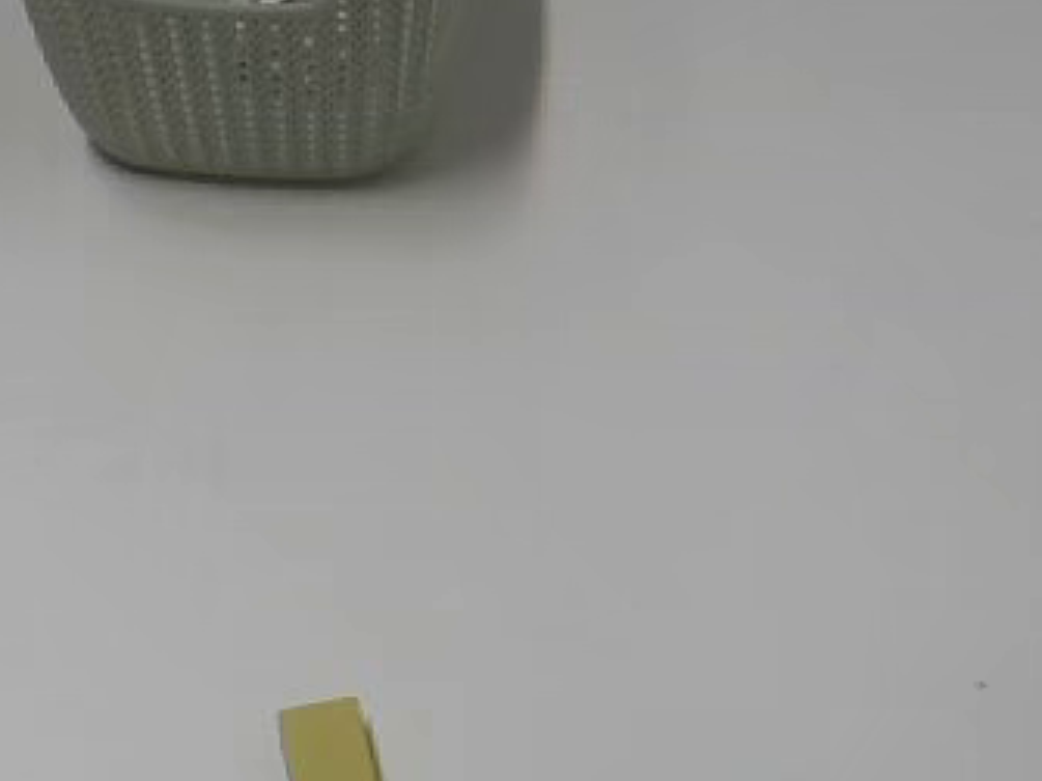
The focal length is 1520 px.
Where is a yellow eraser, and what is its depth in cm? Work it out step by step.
Location: (325, 738)
Edges: (289, 774), (375, 757)
Size in pixels = sqrt((375 - 289)**2 + (774 - 757)**2) = 88 px
Actual size ~ 2.1 cm
Depth = focal length * actual size / size in pixels = 1520 * 2.1 / 88 = 36.3 cm
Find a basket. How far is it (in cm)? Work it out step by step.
Location: (178, 76)
Edges: (41, 46), (449, 46)
Size in pixels = 449 - 41 = 408 px
Actual size ~ 13.1 cm
Depth = focal length * actual size / size in pixels = 1520 * 13.1 / 408 = 48.8 cm
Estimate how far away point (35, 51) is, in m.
0.574
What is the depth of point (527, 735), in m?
0.393
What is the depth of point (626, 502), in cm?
44.3
